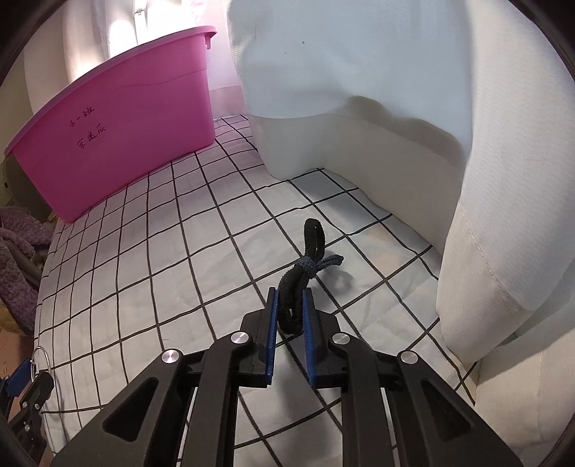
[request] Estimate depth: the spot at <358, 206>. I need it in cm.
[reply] 19.5
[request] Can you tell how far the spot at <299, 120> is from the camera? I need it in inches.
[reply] 7.2
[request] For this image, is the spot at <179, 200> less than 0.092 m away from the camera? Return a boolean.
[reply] false
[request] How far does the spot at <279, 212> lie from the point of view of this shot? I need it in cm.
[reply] 19.5
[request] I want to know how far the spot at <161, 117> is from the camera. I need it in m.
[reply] 0.222
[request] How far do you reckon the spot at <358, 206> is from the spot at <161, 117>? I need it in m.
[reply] 0.271
